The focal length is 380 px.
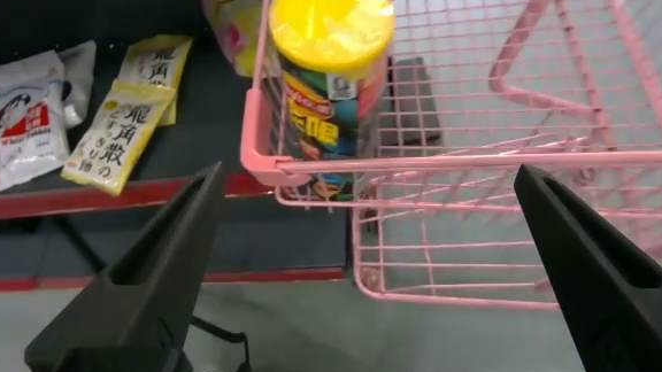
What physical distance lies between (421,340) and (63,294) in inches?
40.09

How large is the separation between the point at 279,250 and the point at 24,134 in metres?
0.520

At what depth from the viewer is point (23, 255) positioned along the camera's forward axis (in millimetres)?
1081

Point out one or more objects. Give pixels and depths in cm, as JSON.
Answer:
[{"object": "dark green can", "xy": [328, 90], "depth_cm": 21.1}]

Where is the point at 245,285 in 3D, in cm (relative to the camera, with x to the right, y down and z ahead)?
(-22.9, 26.8, 101.5)

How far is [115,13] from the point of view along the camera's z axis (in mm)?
648

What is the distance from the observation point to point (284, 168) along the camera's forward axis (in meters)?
0.273

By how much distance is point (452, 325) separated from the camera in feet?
2.880

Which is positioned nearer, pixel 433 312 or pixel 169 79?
pixel 169 79

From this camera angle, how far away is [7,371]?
1.064 m

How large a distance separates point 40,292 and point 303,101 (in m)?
1.280

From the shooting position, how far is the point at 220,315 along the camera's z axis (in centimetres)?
100.0

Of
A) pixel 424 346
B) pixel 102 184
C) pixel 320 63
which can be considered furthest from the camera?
pixel 424 346

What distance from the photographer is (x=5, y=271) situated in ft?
3.532

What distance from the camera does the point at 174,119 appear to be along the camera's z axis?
23.94 inches

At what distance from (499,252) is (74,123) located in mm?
924

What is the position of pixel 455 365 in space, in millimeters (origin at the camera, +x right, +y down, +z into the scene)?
(284, 411, 847)

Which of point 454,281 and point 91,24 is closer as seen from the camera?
point 91,24
